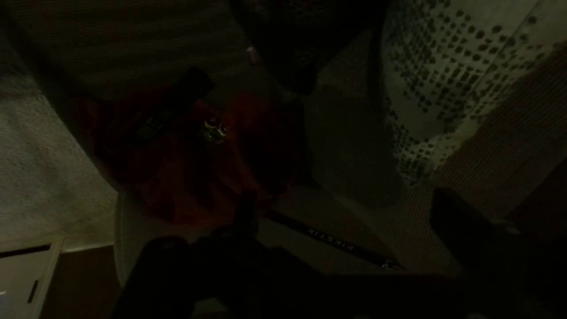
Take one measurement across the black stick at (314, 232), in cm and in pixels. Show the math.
True size: about 36.7 cm
Edges: (266, 213), (401, 268)
Size in pixels = sqrt((401 - 266)^2 + (268 - 213)^2) = 146 px
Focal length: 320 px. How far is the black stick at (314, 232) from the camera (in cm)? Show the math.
Distance from the camera = focal length * true size / size in pixels = 320 * 36.7 / 146 = 80.4 cm
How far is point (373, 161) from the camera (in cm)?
63.3
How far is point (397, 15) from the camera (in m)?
0.294
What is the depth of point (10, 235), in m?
1.558
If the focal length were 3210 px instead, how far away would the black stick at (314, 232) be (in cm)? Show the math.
Distance from the camera = focal length * true size / size in pixels = 3210 * 36.7 / 146 = 806.9 cm
